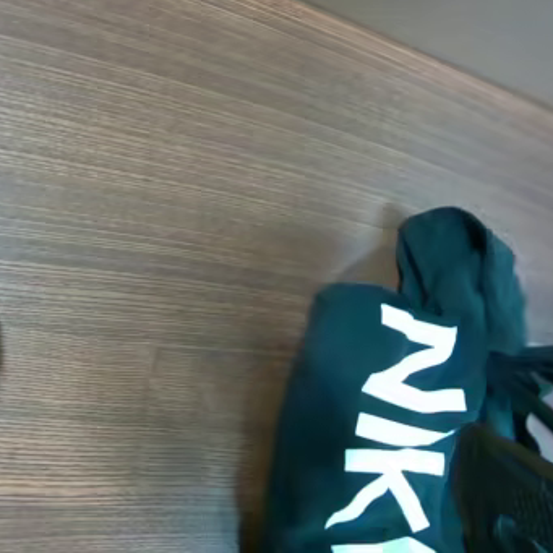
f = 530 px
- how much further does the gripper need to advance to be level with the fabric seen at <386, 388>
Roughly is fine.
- 20 centimetres
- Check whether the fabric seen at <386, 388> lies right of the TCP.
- Yes
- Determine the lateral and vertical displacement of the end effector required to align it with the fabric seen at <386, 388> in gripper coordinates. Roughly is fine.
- 12 centimetres to the right / 15 centimetres down
